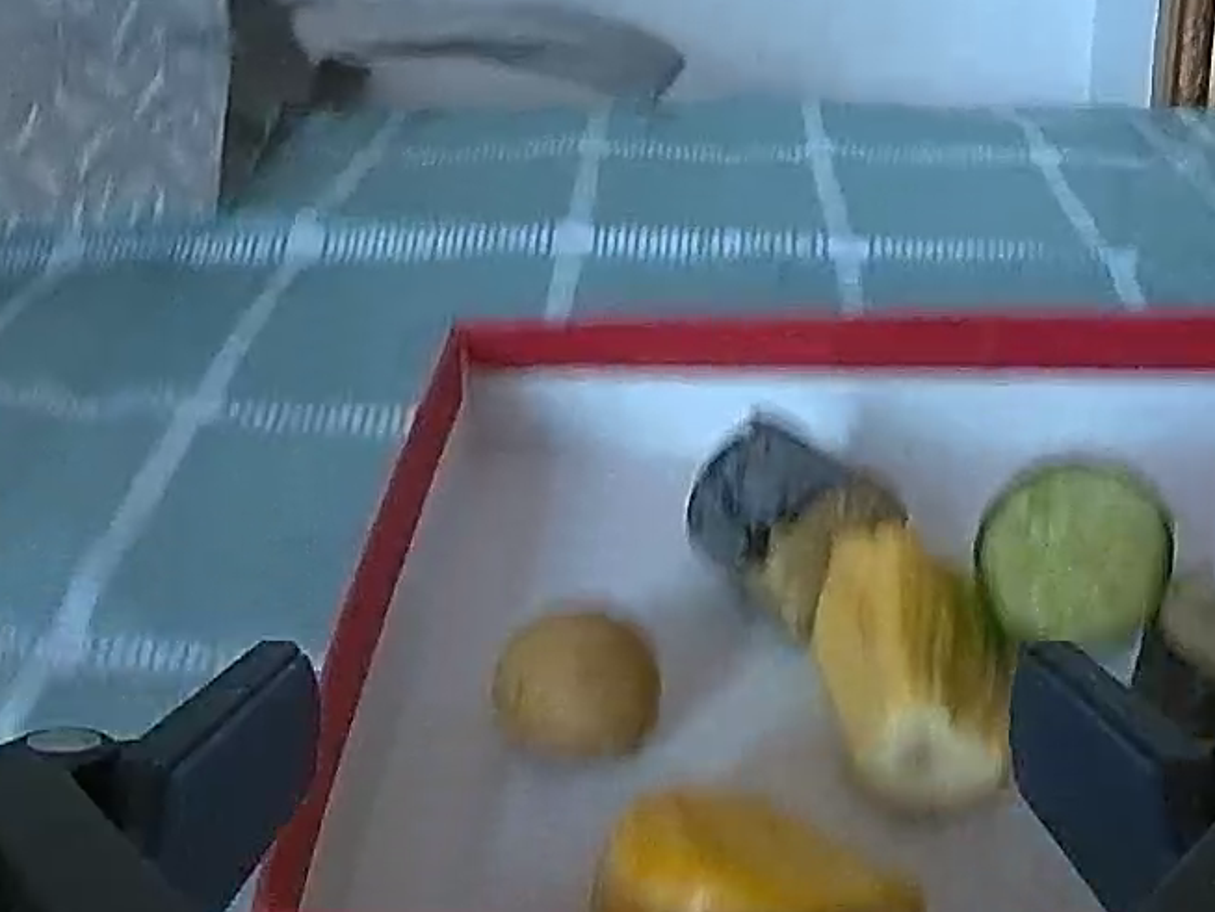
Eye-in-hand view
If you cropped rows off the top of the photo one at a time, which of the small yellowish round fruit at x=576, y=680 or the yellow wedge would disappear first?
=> the small yellowish round fruit
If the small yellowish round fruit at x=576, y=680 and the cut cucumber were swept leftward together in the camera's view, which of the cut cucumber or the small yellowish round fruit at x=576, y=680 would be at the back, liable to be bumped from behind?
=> the cut cucumber
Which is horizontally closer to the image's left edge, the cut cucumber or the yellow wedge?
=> the yellow wedge
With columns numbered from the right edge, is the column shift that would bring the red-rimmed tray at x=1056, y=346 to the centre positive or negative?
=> positive
